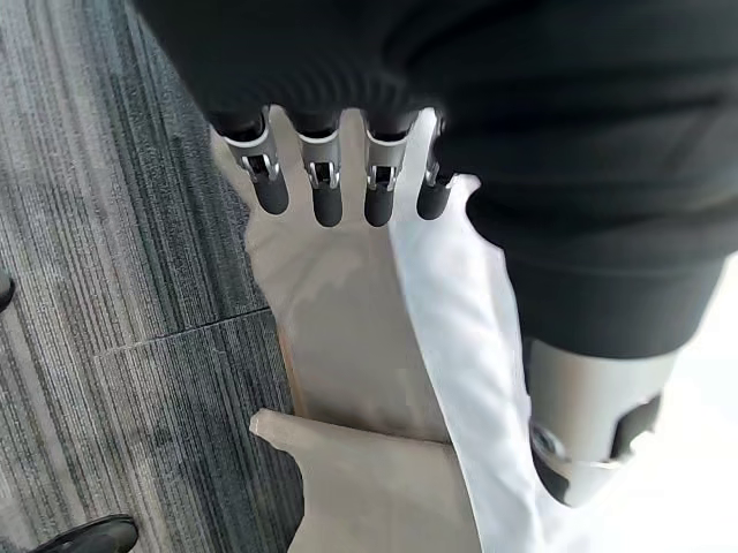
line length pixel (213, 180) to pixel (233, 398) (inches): 17.0
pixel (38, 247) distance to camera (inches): 22.5
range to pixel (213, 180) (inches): 27.9
